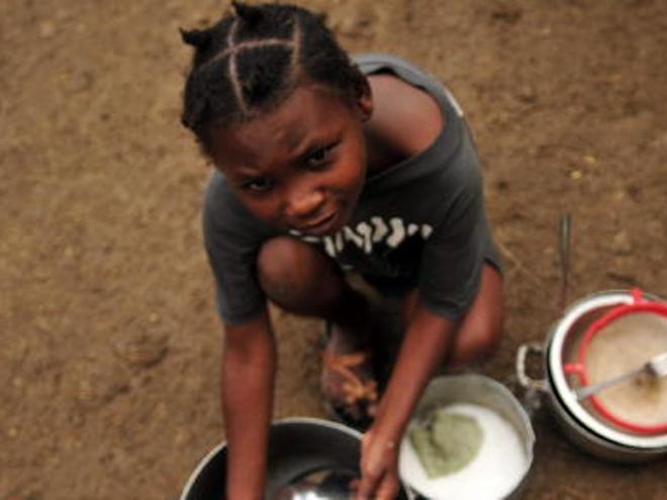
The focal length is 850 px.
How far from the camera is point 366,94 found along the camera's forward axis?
1.05 metres

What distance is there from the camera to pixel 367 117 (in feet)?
3.51

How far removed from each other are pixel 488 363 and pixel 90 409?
823 millimetres

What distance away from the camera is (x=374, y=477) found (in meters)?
1.31

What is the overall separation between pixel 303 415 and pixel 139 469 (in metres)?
0.34

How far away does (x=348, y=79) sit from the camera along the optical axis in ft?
3.27

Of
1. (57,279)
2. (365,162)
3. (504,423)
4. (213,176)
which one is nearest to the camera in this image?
(365,162)

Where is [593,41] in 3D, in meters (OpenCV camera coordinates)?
(0.62, -0.50, 2.03)

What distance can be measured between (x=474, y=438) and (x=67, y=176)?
1182 millimetres

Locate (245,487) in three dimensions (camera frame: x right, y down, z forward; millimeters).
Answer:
(-142, 382, 1372)

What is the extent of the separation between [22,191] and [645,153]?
146 centimetres

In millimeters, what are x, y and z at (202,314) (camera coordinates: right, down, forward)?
(-282, 140, 1844)

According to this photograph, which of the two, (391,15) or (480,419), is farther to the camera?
(391,15)

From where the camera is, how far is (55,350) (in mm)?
1859

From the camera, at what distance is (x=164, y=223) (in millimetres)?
1978

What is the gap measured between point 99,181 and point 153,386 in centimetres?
57

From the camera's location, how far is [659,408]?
1.49m

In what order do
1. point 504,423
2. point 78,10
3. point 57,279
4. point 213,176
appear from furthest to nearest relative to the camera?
point 78,10 → point 57,279 → point 504,423 → point 213,176

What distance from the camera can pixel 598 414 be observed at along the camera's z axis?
1457mm

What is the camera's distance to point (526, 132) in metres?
1.94

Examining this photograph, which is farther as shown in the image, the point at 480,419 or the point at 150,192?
the point at 150,192

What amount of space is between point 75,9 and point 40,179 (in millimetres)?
573

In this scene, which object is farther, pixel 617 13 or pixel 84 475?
pixel 617 13
